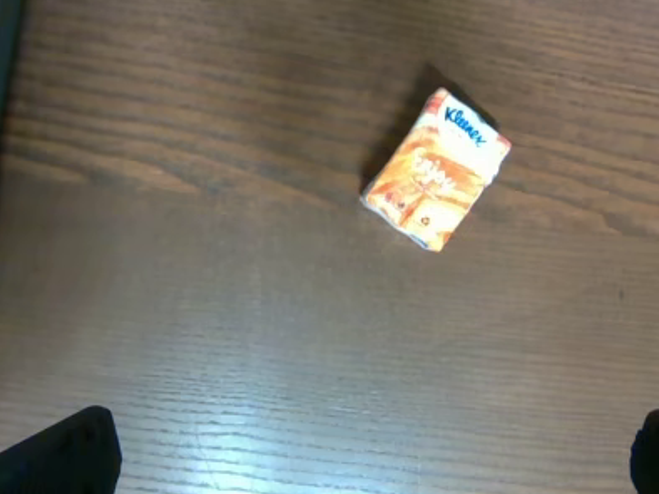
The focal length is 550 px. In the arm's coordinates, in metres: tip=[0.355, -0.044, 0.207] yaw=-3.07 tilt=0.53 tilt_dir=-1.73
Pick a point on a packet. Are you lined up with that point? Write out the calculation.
Packet: at (437, 174)
Spot straight below the gripper: (319, 329)
Gap right in the image: about 0.059 m
Gap up in the image: about 0.084 m
Image right, in the arm's axes = (cos(yaw), sin(yaw)) = (cos(-3.07), sin(-3.07)) = (-0.997, -0.072)
Image up, in the arm's axes = (-sin(yaw), cos(yaw)) = (0.072, -0.997)
Move = gap right * image right + gap up * image up = 0.059 * (-0.997, -0.072) + 0.084 * (0.072, -0.997) = (-0.053, -0.088) m
Goal = tip + move = (0.355, -0.044) + (-0.053, -0.088) = (0.302, -0.132) m
Length of the move = sqrt((-0.053)^2 + (-0.088)^2) = 0.103 m
Lined up (within 0.02 m)? 0.103 >= 0.02, so no
